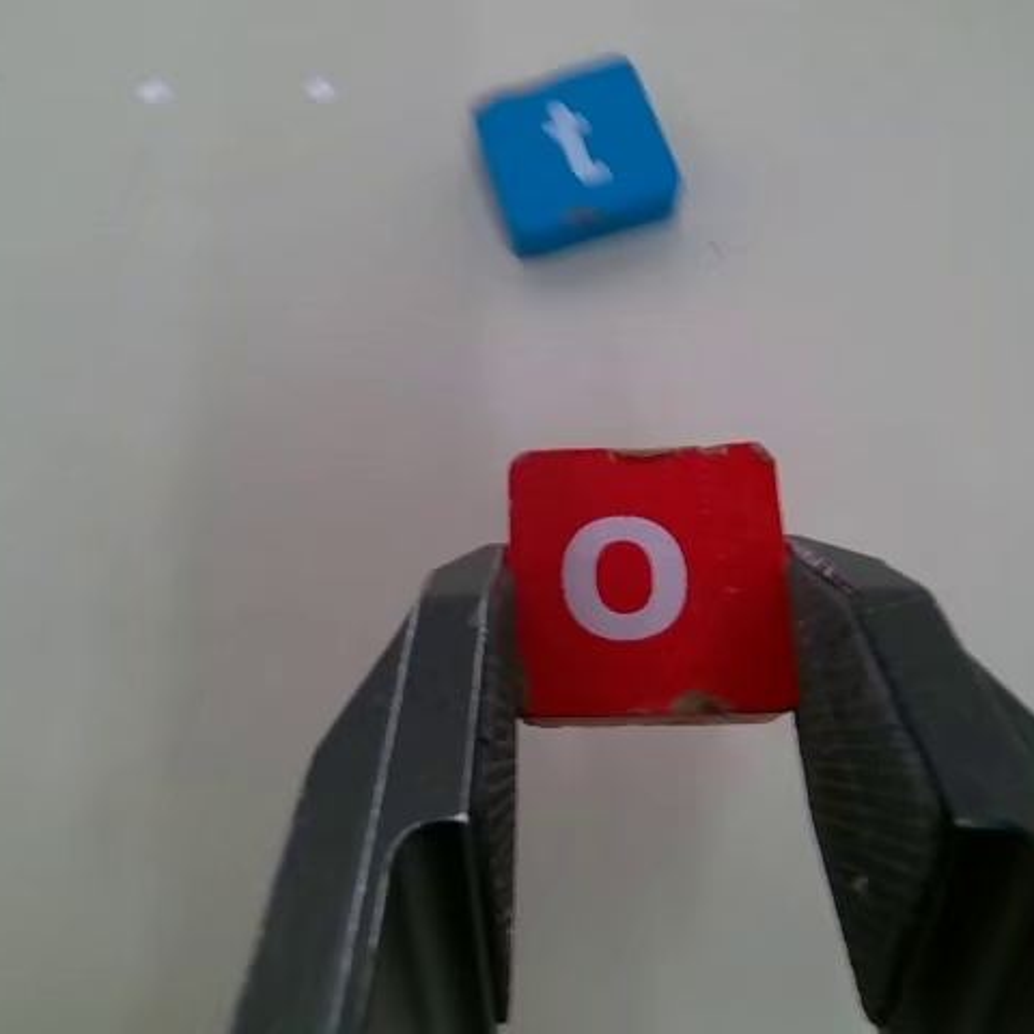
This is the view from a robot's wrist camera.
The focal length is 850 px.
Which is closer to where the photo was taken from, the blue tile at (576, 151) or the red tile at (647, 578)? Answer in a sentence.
Comparing the blue tile at (576, 151) and the red tile at (647, 578), the smaller distance from the camera belongs to the red tile.
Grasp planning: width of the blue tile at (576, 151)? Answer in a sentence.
The true width of the blue tile at (576, 151) is 32mm.
